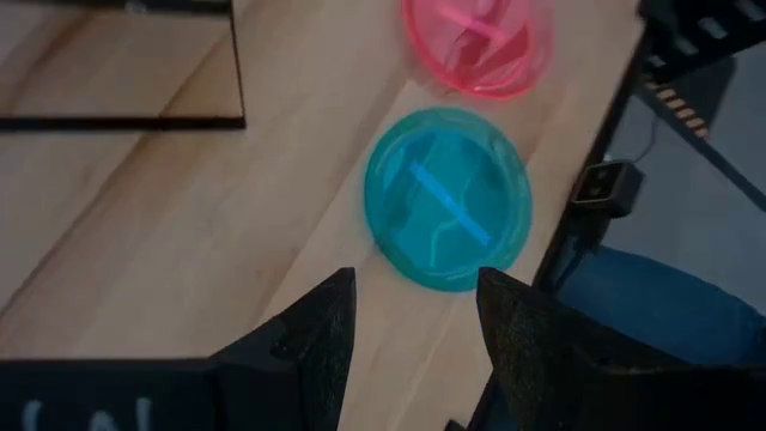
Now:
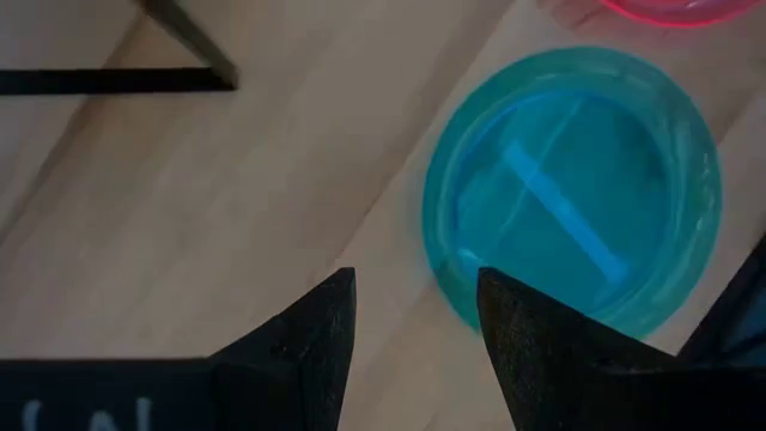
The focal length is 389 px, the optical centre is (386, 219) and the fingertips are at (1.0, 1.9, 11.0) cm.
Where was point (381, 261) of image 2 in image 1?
[338, 236]
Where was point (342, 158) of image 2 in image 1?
[311, 171]
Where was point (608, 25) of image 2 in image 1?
[458, 97]
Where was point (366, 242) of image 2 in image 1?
[328, 225]
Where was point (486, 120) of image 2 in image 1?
[397, 145]
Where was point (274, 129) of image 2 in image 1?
[269, 153]
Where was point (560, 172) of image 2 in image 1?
[442, 177]
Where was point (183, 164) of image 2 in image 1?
[209, 176]
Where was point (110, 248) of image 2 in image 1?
[155, 234]
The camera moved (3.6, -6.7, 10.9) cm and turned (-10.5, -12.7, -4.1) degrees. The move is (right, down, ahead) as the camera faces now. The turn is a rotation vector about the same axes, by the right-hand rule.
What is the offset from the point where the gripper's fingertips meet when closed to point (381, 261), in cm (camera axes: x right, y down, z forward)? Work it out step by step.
Match in image 1: (338, 236)
Lens distortion: small
Without the rotation = (338, 236) rotated by (10.5, 12.7, 4.1) degrees = (426, 164)
Shift in y = 164 - 261 = -97 px
Pixels from centre = 164 - 219 = -55 px
Depth = (focal length * move down - pixels from centre * move ahead) / shift = (389 * (-6.7) - (-55) * 10.9) / (-97) = (-2606.3 - (-599.5)) / (-97) = -2006.8 / (-97) = 20.7 cm
Right of the camera = (x - centre x) * depth / focal length = (381 - 386) * 20.7 / 389 = -0.3 cm
Down from the camera = (y - centre y) * depth / focal length = (261 - 219) * 20.7 / 389 = 2.2 cm
From the fingertips = (right, down, depth) - fingertips = (-0.3, 2.2, 20.7) - (1.0, 1.9, 11.0) = (-1.3, 0.3, 9.7) cm
Would the fingertips close on that exact spot? no
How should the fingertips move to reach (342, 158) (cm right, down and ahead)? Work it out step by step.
Match in image 1: (311, 171)
Lens distortion: small
Without the rotation = (311, 171) rotated by (10.5, 12.7, 4.1) degrees = (403, 95)
Shift in y = 95 - 158 = -63 px
Pixels from centre = 95 - 219 = -124 px
Depth = (focal length * move down - pixels from centre * move ahead) / shift = (389 * (-6.7) - (-124) * 10.9) / (-63) = (-2606.3 - (-1351.6)) / (-63) = -1254.7 / (-63) = 19.9 cm
Right of the camera = (x - centre x) * depth / focal length = (342 - 386) * 19.9 / 389 = -2.3 cm
Down from the camera = (y - centre y) * depth / focal length = (158 - 219) * 19.9 / 389 = -3.1 cm
From the fingertips = (right, down, depth) - fingertips = (-2.3, -3.1, 19.9) - (1.0, 1.9, 11.0) = (-3.3, -5.0, 8.9) cm
Would the fingertips close on that exact spot? no
